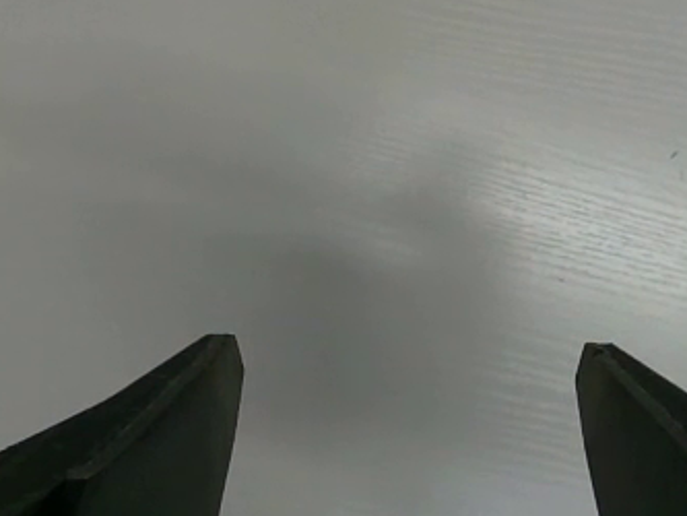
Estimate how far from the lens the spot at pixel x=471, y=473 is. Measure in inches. 12.3in.
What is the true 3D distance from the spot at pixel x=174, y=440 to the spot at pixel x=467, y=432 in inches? 8.5in.
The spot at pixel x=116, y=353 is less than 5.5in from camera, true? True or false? False.
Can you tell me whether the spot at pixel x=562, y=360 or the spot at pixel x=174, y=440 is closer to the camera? The spot at pixel x=174, y=440.
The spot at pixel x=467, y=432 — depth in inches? 12.3in.
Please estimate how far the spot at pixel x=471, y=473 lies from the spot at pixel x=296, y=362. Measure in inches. 3.2in.
